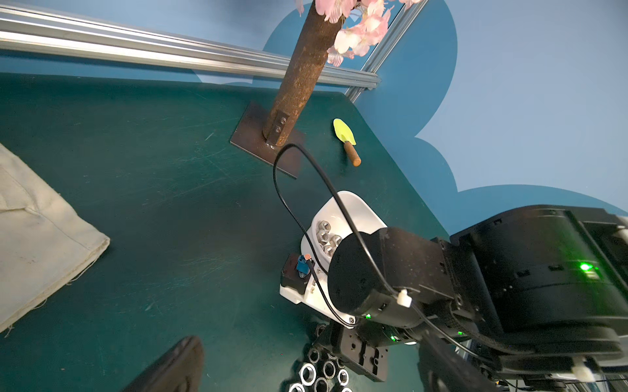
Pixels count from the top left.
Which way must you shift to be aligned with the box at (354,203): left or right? Right
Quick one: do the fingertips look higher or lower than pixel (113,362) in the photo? Higher
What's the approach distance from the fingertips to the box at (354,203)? 318 millimeters
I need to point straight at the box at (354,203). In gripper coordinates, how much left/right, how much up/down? 83 millimeters to the right, then 92 millimeters down
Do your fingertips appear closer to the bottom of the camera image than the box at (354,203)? Yes
